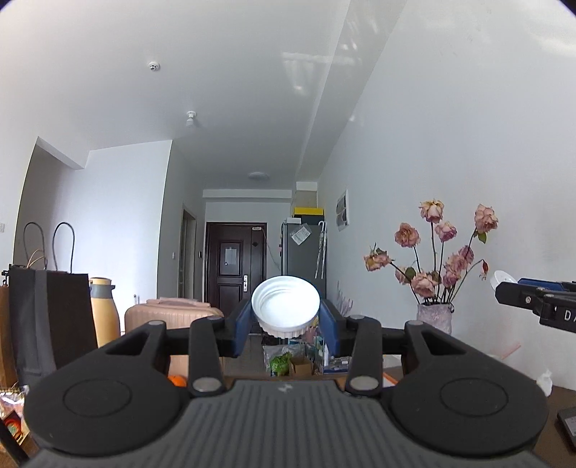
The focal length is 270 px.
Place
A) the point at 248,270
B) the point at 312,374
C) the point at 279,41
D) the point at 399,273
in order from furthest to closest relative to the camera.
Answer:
the point at 248,270 > the point at 312,374 > the point at 279,41 > the point at 399,273

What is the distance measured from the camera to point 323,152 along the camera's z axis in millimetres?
3168

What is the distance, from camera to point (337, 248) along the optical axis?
2.895 m

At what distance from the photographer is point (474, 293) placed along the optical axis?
803 millimetres

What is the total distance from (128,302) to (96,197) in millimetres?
1401

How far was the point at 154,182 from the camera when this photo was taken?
286.2cm

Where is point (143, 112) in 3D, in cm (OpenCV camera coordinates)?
(-150.8, -134.0, 230.9)

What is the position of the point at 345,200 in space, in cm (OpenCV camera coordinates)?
(56.6, -38.3, 254.7)

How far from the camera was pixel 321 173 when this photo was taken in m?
3.732

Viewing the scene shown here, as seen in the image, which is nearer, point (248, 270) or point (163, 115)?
point (163, 115)

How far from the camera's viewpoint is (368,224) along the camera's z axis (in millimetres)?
1985

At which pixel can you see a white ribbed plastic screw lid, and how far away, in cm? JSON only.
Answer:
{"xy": [285, 305], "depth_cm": 15.1}

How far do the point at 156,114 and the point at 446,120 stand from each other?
2.656 meters

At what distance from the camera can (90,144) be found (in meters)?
2.749

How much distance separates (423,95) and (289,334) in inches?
54.75

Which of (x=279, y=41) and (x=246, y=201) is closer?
(x=279, y=41)

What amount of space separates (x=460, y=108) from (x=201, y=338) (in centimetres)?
118.1

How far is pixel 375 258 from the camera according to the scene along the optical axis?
690mm
